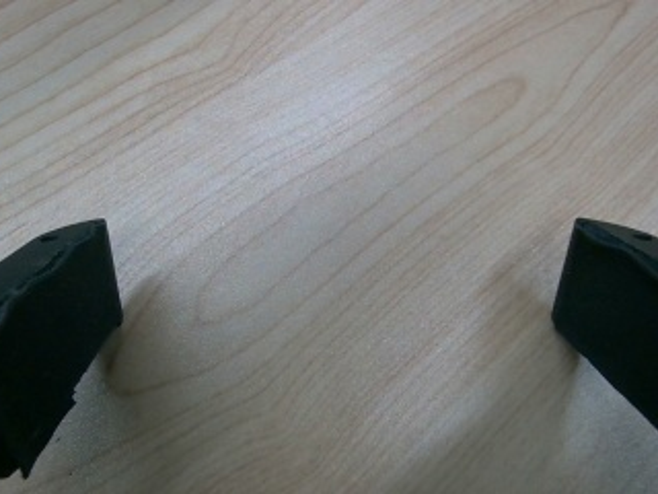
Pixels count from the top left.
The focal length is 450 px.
nearer the camera? the spot at x=227, y=460 or the spot at x=239, y=42
spot at x=227, y=460
nearer the camera? the spot at x=599, y=334 or the spot at x=463, y=260
spot at x=599, y=334
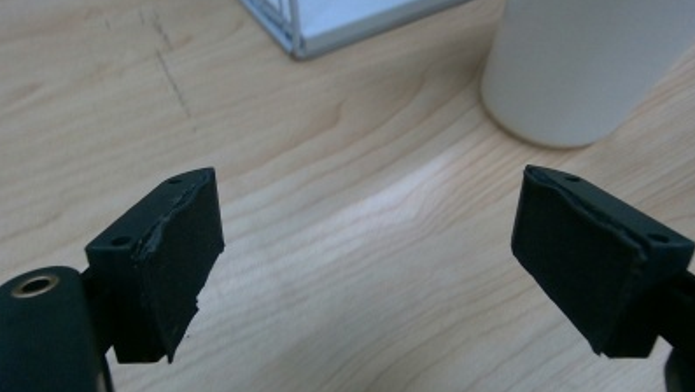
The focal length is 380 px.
nearer the camera? the spot at x=48, y=133 or the spot at x=303, y=347
spot at x=303, y=347
nearer the camera? the spot at x=554, y=118 or the spot at x=401, y=342
spot at x=401, y=342
